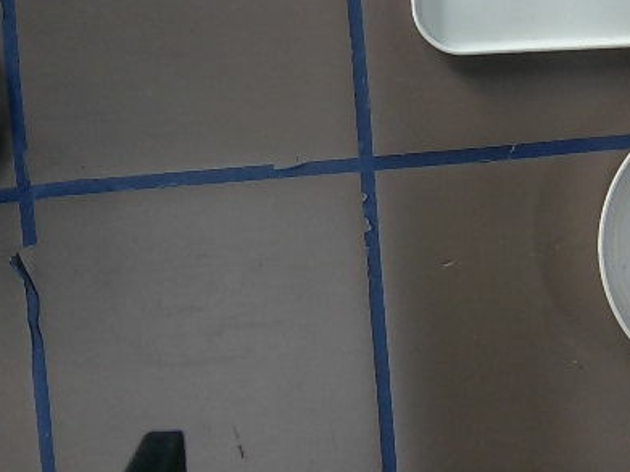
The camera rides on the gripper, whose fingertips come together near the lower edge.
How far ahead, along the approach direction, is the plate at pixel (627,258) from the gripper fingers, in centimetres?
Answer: Looks like 34.4 centimetres.
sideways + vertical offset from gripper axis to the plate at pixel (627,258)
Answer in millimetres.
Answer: The gripper should go 173 millimetres right and 33 millimetres down.
